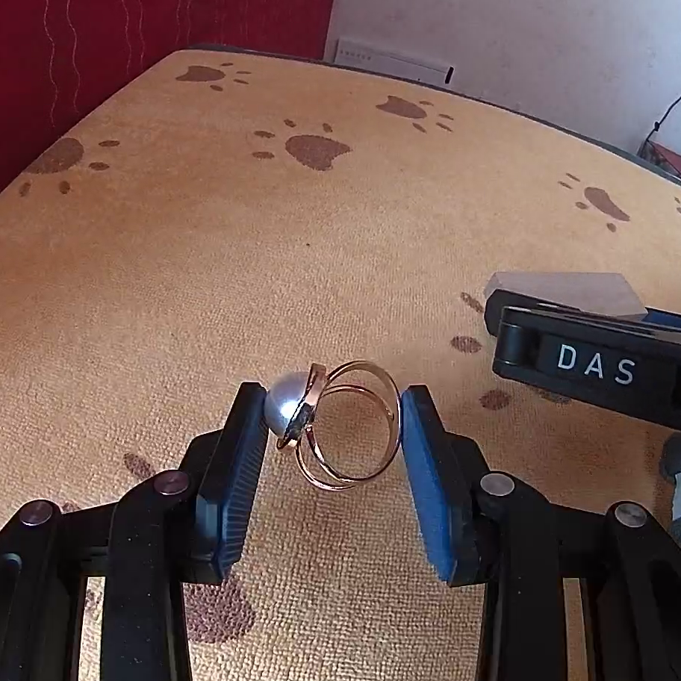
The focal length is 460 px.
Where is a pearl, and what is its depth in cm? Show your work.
Location: (286, 392)
Opposite edges: (269, 429), (294, 372)
Size in pixels = √((294 - 269)² + (429 - 372)²) = 62 px
Actual size ≈ 1.6 cm
Depth = focal length · actual size / size in pixels = 460 · 1.6 / 62 = 11.9 cm
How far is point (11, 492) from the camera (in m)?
0.104
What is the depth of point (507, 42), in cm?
131.1
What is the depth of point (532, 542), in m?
0.061
